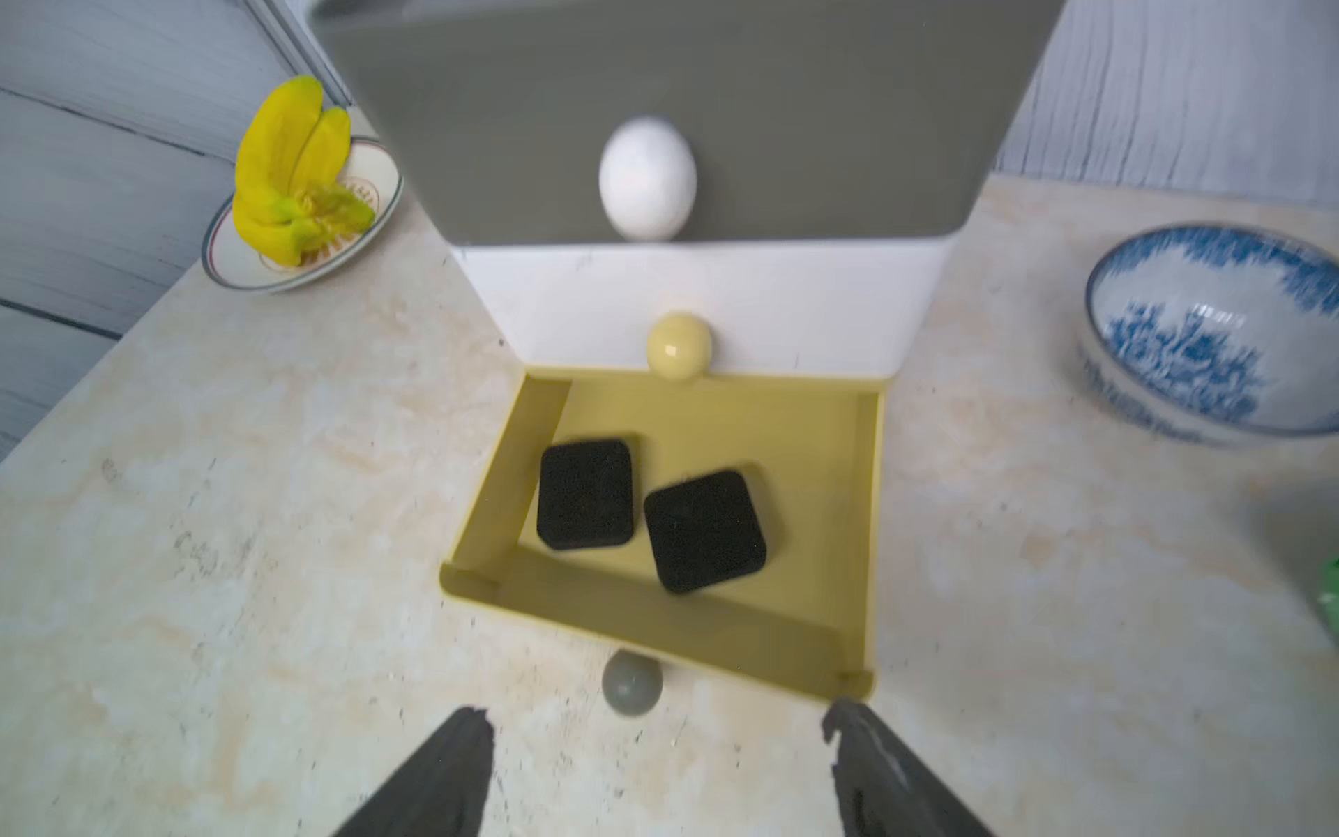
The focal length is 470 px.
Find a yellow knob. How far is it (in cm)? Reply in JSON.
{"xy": [681, 335], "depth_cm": 18.9}
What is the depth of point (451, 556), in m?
0.23
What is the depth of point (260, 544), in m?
0.32
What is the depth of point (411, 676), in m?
0.27
